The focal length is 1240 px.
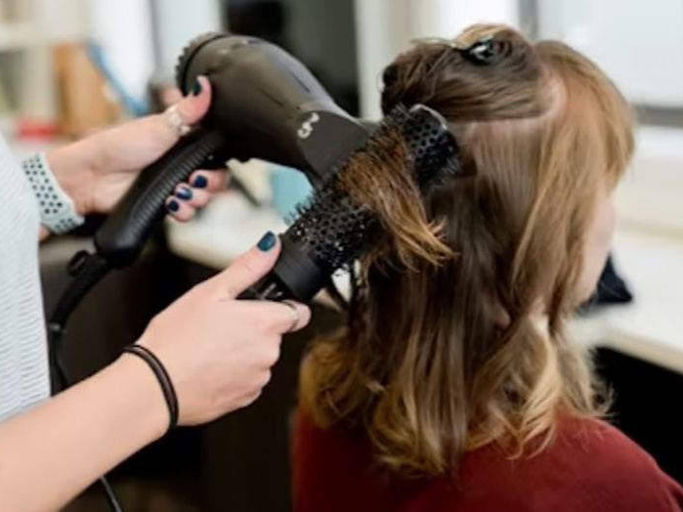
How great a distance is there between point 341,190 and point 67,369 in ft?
2.78

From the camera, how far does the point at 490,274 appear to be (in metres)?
1.00

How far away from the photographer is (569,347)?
111 centimetres

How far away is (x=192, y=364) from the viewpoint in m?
0.77

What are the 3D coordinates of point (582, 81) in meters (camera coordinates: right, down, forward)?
(0.20, -0.14, 1.02)

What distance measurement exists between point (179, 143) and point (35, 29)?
7.96 feet

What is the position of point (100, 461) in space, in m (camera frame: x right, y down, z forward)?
(-0.14, 0.12, 0.74)

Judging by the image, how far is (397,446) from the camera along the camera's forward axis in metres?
1.03

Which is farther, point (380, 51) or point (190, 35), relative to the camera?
point (190, 35)

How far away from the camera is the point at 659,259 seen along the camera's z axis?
1595 millimetres

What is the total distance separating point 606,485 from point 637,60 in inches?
46.6

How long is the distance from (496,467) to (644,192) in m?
0.90

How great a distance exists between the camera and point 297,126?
0.95 metres

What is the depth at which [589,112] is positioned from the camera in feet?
3.31

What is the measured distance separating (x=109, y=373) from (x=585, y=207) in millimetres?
428

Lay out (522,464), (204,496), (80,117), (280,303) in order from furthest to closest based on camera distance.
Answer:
(80,117) > (204,496) > (522,464) > (280,303)

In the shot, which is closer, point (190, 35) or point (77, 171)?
point (77, 171)

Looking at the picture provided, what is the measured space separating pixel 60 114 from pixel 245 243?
166 cm

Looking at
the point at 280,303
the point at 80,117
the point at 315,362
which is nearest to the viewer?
the point at 280,303

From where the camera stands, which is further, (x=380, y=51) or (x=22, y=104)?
(x=22, y=104)

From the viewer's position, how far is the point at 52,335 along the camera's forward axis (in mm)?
1221

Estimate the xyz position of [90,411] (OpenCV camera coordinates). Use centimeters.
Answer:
(-15, 9, 74)

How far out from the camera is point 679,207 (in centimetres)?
172
